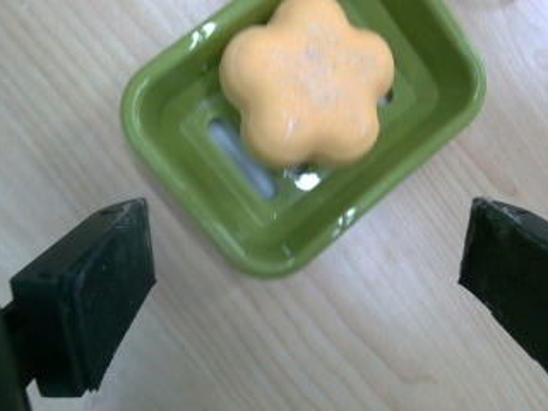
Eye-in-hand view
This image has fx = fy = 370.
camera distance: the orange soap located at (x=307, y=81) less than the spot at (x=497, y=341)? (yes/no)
yes
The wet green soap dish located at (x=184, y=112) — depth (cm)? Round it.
approx. 15 centimeters
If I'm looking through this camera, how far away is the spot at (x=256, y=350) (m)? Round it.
approx. 0.17 meters
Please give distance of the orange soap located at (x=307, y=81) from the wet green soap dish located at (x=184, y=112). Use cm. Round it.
approx. 5 centimeters
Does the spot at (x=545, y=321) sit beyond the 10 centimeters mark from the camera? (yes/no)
no
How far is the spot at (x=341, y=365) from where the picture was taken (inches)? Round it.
approx. 7 inches
